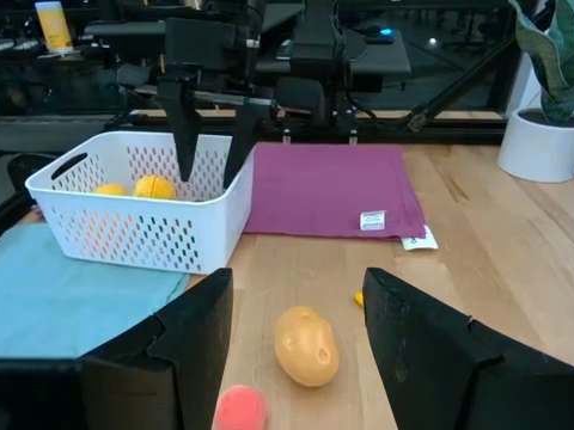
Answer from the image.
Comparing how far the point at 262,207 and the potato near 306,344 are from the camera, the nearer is the potato near 306,344.
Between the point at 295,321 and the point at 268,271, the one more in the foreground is the point at 295,321.
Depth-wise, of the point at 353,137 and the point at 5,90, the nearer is the point at 353,137.
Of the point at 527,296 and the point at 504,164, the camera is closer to the point at 527,296.
